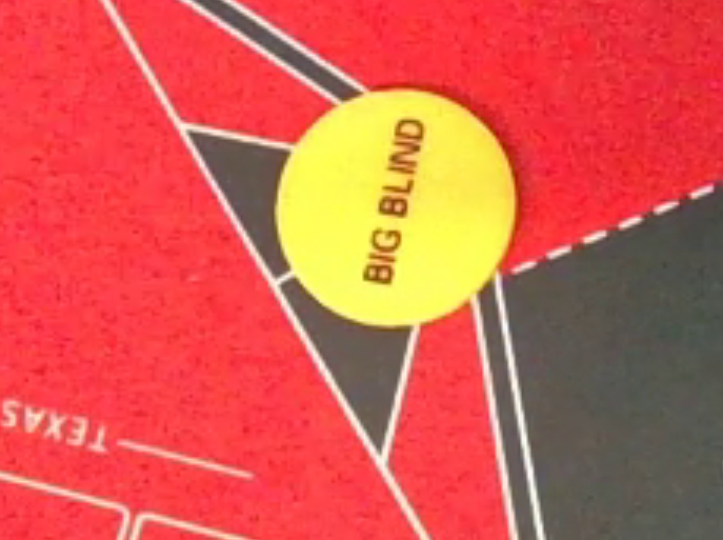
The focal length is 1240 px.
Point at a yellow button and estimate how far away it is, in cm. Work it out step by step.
Position in the image: (396, 184)
Edges: (310, 292), (482, 120)
Size in the image = sqrt((482 - 310)^2 + (292 - 120)^2) = 243 px
Real size: about 4.9 cm
Depth = focal length * real size / size in the image = 1240 * 4.9 / 243 = 25.0 cm
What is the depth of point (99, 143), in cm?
26.5
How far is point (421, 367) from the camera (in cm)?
24.6
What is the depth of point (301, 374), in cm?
24.9
